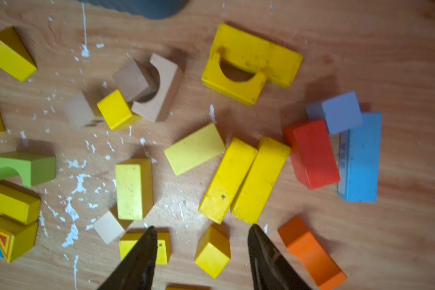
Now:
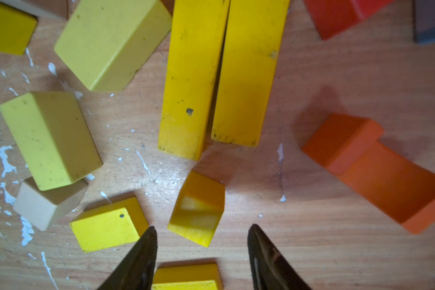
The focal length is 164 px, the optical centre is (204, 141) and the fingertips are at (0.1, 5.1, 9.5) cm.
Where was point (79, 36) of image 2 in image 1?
[181, 150]
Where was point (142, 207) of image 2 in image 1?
[170, 240]
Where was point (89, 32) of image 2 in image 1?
[186, 150]
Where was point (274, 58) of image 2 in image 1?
[272, 185]
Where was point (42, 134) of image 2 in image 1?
[136, 188]
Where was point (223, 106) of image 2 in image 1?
[242, 200]
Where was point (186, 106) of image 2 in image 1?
[222, 193]
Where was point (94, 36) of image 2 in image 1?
[189, 153]
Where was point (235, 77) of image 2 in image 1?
[251, 188]
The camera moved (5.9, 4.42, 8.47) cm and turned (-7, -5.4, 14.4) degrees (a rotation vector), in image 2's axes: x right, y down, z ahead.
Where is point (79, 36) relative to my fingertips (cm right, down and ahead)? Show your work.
Same point in image 1: (181, 150)
Lens distortion: small
Corrected for the turn = (181, 150) rotated by (7, 5.4, -14.4) degrees = (197, 134)
Disparity in x = 197 - 79 = 118 px
Pixels from centre = 197 - 204 = -7 px
Depth = (focal length * move right - pixels from centre * move ahead) / disparity = (164 * 5.9 - (-7) * 8.47) / 118 = (967.6 - (-59.29)) / 118 = 1026.89 / 118 = 8.7 cm
Right of the camera ~ -6.7 cm
Down from the camera ~ -5.2 cm
Offset = (right, down, depth) - fingertips = (-6.7, -5.2, 8.7) - (0.1, 5.1, 9.5) = (-6.8, -10.3, -0.8) cm
Is that point where the fingertips would close? no
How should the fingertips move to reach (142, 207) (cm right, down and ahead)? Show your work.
Same point in image 1: (170, 240)
Lens distortion: small
Corrected for the turn = (170, 240) rotated by (7, 5.4, -14.4) degrees = (209, 217)
Disparity in x = 209 - 142 = 67 px
Pixels from centre = 209 - 204 = 5 px
Depth = (focal length * move right - pixels from centre * move ahead) / disparity = (164 * 5.9 - 5 * 8.47) / 67 = (967.6 - 42.35) / 67 = 925.25 / 67 = 13.8 cm
Right of the camera ~ -5.3 cm
Down from the camera ~ 5.2 cm
Offset = (right, down, depth) - fingertips = (-5.3, 5.2, 13.8) - (0.1, 5.1, 9.5) = (-5.4, 0.1, 4.3) cm
Is that point where the fingertips would close? no
